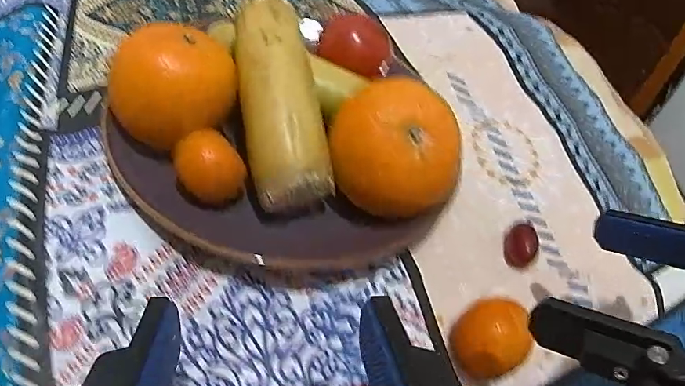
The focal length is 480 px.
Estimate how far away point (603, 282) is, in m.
0.24
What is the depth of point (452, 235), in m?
0.24
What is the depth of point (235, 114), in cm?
24.8
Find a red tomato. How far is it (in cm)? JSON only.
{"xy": [353, 42], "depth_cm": 26.8}
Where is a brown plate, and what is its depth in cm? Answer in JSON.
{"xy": [271, 257], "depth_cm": 19.2}
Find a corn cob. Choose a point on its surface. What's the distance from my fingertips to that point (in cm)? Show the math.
Where the fingertips would meet: pixel (271, 312), depth ~ 13.1 cm
Corn cob: pixel (281, 104), depth ~ 21.1 cm
Forward = object depth - fingertip depth = 21.1 - 13.1 = 8.0 cm
Right of the fingertips ~ 0.4 cm
Down from the fingertips ~ -7.1 cm
Total distance = sqrt(forward**2 + right**2 + down**2) = sqrt(8.0**2 + 0.4**2 + (-7.1)**2) = 10.7 cm
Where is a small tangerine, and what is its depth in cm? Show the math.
Location: (209, 165)
Edges: (199, 130), (220, 206)
Apparent span = sqrt((220 - 199)**2 + (206 - 130)**2) = 79 px
True span ~ 3.5 cm
Depth = focal length * true span / apparent span = 480 * 3.5 / 79 = 21.3 cm
